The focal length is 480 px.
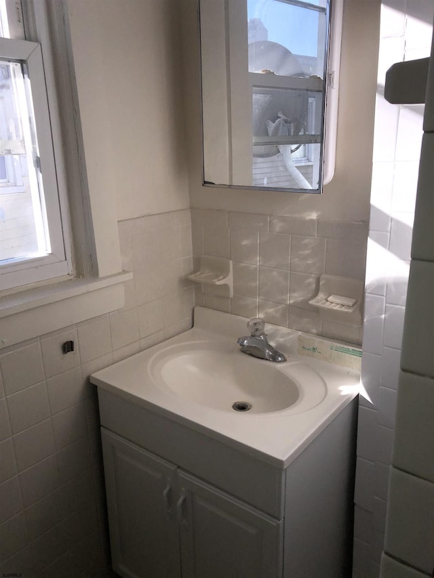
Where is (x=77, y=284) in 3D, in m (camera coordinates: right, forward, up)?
(-0.40, 1.39, 0.01)

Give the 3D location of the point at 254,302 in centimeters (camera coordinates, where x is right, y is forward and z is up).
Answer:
(13, 164, -5)

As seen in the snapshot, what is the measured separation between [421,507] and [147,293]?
1174 mm

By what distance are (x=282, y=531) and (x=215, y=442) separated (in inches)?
10.2

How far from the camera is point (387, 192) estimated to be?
3.92 feet

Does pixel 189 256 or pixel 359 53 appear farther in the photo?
pixel 189 256

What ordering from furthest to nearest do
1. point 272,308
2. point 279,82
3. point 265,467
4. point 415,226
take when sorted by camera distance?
1. point 272,308
2. point 279,82
3. point 265,467
4. point 415,226

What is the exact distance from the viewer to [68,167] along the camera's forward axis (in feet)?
4.50

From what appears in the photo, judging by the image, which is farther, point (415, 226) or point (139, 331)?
point (139, 331)

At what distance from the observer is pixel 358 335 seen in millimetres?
1438

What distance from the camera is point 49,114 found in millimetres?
1307

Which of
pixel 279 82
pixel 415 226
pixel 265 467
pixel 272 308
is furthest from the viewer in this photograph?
pixel 272 308

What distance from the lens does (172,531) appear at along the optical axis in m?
1.42

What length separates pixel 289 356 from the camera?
5.08 feet

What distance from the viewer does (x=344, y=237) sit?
4.53 ft

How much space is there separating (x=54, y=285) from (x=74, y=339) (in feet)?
0.55

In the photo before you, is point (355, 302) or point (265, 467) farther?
point (355, 302)

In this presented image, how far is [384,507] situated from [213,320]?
31.6 inches

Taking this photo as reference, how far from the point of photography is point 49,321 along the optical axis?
133 centimetres

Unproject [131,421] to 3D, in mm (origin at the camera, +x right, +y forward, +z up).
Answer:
(-248, 1411, -388)

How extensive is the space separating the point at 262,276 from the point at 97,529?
1012 millimetres

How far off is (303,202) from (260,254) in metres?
0.23

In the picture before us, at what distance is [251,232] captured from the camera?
158cm
